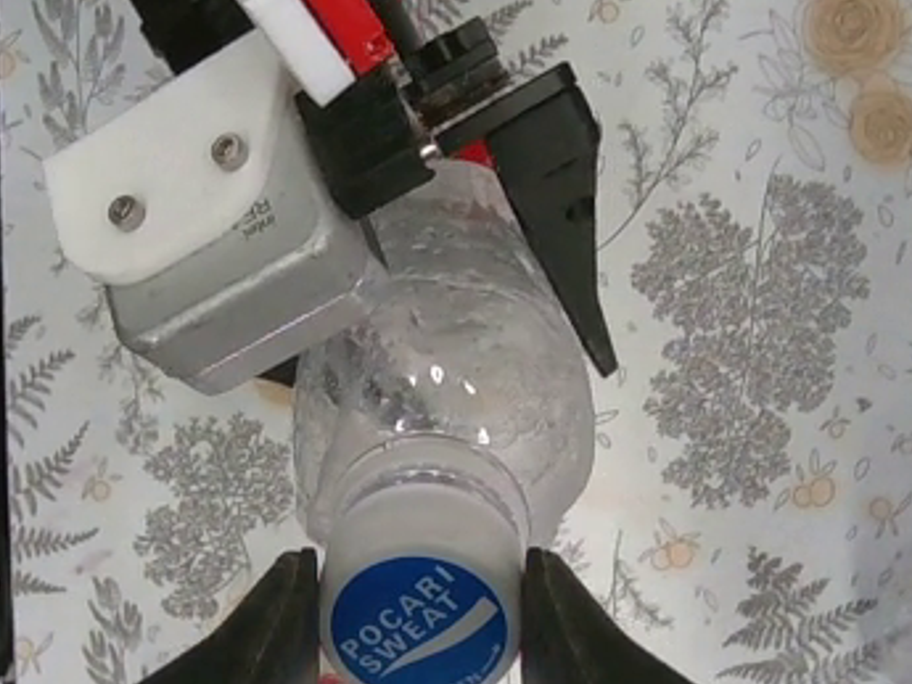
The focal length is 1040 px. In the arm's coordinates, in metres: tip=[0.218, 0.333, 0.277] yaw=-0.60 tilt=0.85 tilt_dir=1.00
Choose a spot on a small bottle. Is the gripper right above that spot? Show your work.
Small bottle: at (442, 415)
Going straight down, the gripper lands at: (424, 575)
Offset right in the image ≈ 0.001 m
Offset up in the image ≈ 0.023 m
Image right, in the arm's axes = (cos(yaw), sin(yaw)) = (cos(-0.60), sin(-0.60)) = (0.825, -0.565)
Image up, in the arm's axes = (-sin(yaw), cos(yaw)) = (0.565, 0.825)
Move = offset right · image right + offset up · image up = 0.001 · (0.825, -0.565) + 0.023 · (0.565, 0.825) = (0.014, 0.018) m
New position = tip + move = (0.218, 0.333) + (0.014, 0.018) = (0.232, 0.351) m
Length of the move = √(0.014² + 0.018²) = 0.023 m
Lined up (within 0.02 m)? 0.023 ≥ 0.02, so no
